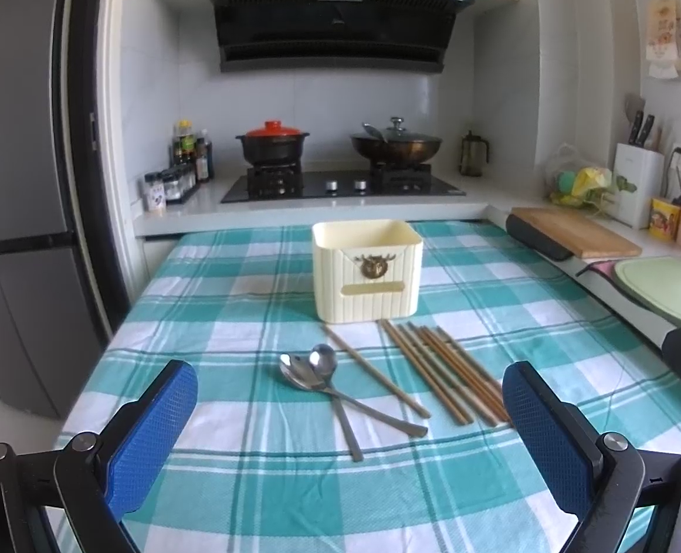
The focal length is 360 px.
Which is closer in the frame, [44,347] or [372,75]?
[44,347]

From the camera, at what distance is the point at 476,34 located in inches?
48.84

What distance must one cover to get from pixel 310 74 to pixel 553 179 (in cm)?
100.0

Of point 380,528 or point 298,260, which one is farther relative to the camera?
point 298,260

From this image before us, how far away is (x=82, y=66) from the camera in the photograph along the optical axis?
0.615 metres

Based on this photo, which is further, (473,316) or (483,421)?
(473,316)

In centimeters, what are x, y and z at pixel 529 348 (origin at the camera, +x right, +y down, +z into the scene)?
(28.0, 11.0, 48.0)

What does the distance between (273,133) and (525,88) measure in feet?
2.897

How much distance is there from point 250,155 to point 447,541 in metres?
1.137

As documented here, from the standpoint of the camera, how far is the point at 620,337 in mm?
474

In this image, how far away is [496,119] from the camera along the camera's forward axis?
1243 millimetres

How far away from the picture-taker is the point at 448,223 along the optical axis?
97.2cm

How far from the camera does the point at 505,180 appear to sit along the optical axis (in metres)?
1.245

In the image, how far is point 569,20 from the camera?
32.59 inches

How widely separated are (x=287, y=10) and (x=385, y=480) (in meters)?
1.338

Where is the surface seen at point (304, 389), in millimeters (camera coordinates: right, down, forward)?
(-44, 137, 424)

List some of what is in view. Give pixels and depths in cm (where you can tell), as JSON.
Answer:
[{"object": "wooden board", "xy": [575, 231], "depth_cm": 71.7}, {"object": "fridge", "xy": [0, 154]}, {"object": "red-lidded pot", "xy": [271, 145], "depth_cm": 107.8}, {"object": "teal checked tablecloth", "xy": [352, 518], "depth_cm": 27.0}, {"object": "wok", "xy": [396, 146], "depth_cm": 107.0}, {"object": "cream utensil holder", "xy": [367, 268], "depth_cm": 52.1}]

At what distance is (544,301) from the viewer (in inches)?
23.67
